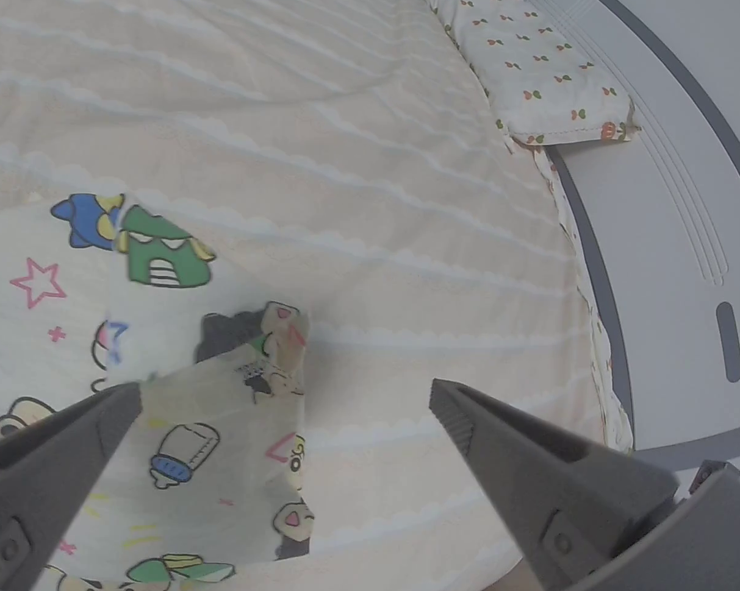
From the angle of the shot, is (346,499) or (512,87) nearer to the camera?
(346,499)

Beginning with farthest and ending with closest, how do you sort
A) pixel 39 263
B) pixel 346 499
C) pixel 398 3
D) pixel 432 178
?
pixel 398 3 → pixel 432 178 → pixel 346 499 → pixel 39 263

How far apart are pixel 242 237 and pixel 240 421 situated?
5.27 inches

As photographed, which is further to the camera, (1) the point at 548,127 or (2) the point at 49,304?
(1) the point at 548,127

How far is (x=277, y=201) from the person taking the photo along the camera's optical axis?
240mm

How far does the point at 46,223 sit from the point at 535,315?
539 mm

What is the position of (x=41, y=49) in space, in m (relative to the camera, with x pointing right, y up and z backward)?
(-0.275, 0.208, -0.120)

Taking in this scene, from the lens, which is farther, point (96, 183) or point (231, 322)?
point (96, 183)

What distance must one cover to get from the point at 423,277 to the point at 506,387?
6.66 inches

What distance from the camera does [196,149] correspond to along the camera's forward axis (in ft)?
0.661

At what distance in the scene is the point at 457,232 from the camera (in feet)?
1.261

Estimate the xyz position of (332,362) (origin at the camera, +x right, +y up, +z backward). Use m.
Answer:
(-0.027, -0.050, -0.239)

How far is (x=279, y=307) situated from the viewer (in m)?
0.146

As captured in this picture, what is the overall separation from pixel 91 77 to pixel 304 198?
0.219 m

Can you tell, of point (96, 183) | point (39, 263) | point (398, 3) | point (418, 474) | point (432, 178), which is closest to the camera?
point (39, 263)

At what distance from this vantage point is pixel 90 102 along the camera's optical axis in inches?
5.85

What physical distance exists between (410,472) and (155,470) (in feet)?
0.678

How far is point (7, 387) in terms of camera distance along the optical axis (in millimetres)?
76

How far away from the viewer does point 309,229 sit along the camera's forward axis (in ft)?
0.828

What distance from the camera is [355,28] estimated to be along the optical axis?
425 millimetres

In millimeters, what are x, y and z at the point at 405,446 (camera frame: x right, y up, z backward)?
(33, -126, -264)

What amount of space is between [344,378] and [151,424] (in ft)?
0.486

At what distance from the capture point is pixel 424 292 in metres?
0.320
